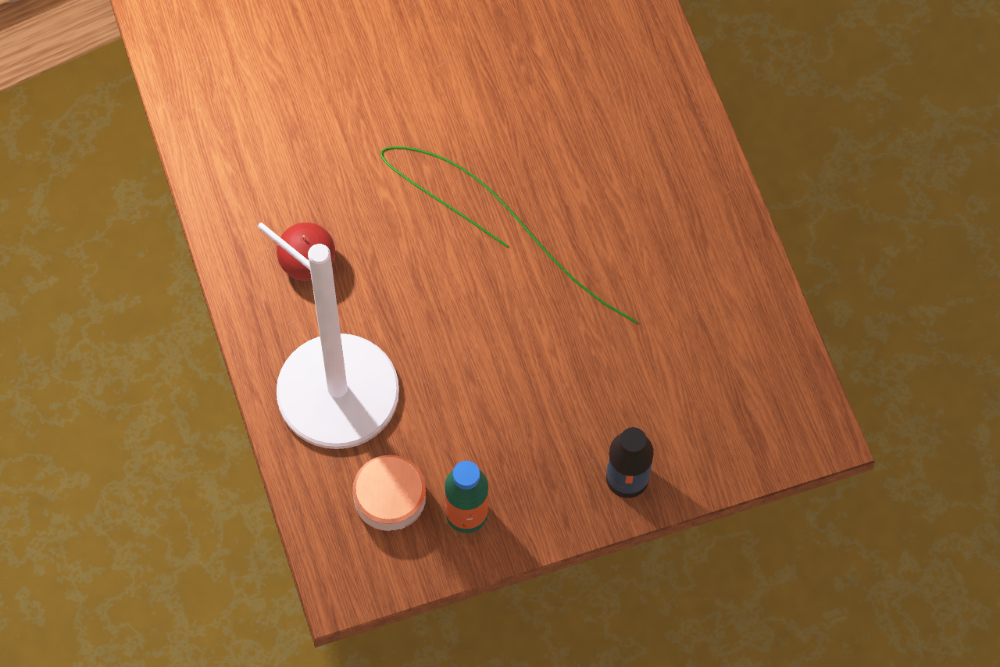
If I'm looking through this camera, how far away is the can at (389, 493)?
The camera depth at the can at (389, 493) is 2.91 meters.
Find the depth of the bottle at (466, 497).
The bottle at (466, 497) lies at roughly 2.83 meters from the camera.
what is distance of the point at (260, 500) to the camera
From where the picture was taken, the point at (260, 500) is about 3.65 meters away.
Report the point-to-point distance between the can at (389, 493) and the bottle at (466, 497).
From the can at (389, 493) to the bottle at (466, 497) it is 0.12 meters.
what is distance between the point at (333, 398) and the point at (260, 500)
The straight-line distance between the point at (333, 398) and the point at (260, 500) is 0.71 meters.
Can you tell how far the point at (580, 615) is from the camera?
The range from the camera to the point at (580, 615) is 3.58 meters.
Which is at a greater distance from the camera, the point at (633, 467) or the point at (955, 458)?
Between the point at (633, 467) and the point at (955, 458), the greater distance from the camera belongs to the point at (955, 458).
